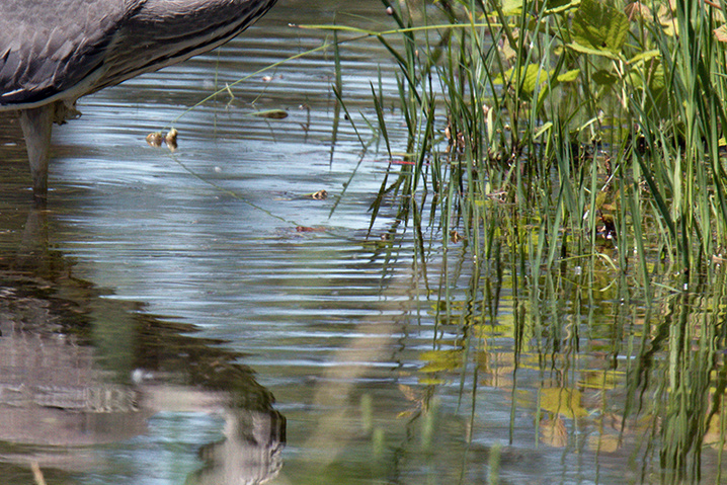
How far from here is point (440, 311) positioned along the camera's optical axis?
1012cm

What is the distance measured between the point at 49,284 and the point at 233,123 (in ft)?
13.0

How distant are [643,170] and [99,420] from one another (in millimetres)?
2799

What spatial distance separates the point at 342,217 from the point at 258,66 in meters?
3.93

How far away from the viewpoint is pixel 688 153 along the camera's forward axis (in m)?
10.4

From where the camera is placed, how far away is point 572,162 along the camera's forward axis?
12.9m

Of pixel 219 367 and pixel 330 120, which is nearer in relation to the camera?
pixel 219 367

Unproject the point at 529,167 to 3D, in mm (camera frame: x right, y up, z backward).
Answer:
(516, 234, -12595)

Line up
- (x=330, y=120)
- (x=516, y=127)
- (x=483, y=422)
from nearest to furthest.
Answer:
(x=483, y=422), (x=516, y=127), (x=330, y=120)

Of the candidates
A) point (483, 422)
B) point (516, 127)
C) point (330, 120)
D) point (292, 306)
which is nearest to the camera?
point (483, 422)

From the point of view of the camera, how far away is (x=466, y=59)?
40.8 ft

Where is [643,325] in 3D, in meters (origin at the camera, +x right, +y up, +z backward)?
(0.67, -0.20, -9.67)

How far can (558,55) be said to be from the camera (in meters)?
12.4

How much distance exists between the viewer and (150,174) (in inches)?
517

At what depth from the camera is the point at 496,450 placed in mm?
8015

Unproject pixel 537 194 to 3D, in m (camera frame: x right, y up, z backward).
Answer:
(0.51, 0.14, -11.96)

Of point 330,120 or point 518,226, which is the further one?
point 330,120

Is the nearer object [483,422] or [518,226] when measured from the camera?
[483,422]

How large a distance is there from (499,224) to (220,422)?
3.44 m

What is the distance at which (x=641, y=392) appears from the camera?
8728 millimetres

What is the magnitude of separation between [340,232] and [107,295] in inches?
54.7

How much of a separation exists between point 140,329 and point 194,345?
37 centimetres

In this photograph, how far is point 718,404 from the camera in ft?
28.1
